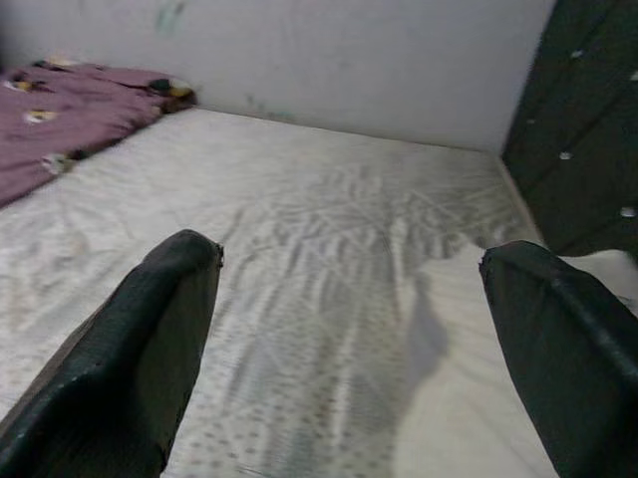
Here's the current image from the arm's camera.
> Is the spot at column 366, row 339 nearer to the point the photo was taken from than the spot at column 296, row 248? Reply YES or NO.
YES
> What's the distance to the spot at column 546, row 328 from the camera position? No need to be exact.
Depth: 7cm.
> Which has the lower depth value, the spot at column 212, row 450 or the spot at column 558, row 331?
the spot at column 558, row 331
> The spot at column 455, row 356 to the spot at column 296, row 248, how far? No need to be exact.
My estimate is 41cm.
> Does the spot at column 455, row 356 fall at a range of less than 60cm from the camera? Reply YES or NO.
YES
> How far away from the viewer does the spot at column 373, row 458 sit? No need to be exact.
It's about 46cm away.
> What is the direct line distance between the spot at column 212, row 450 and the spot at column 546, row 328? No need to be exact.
It comes to 46cm.
